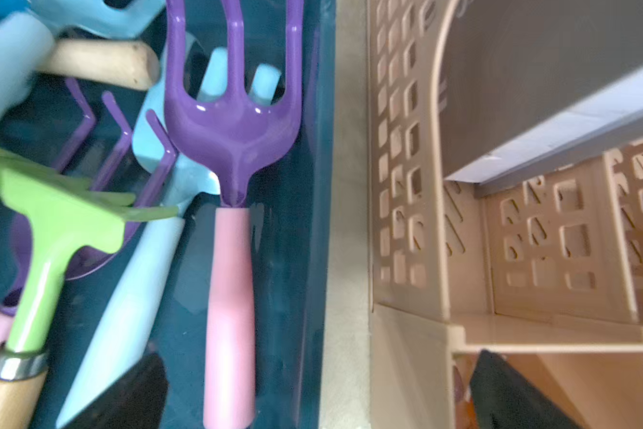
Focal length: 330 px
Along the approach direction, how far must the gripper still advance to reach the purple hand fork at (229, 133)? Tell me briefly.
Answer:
4.2 inches or so.
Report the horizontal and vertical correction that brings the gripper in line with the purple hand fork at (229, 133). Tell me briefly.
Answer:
Shift it 2.0 inches to the left and 1.5 inches up.
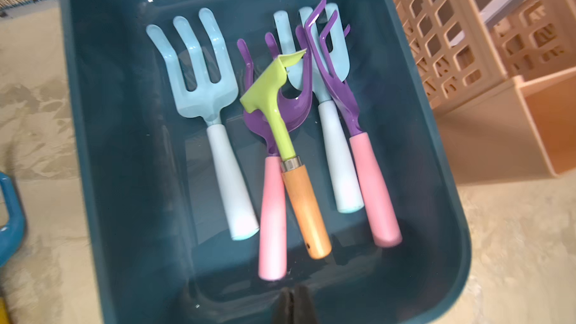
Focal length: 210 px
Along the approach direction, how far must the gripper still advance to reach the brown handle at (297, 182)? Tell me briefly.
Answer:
3.7 inches or so.
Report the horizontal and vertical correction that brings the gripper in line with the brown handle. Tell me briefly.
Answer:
Shift it 0.0 inches to the right and 0.2 inches up.
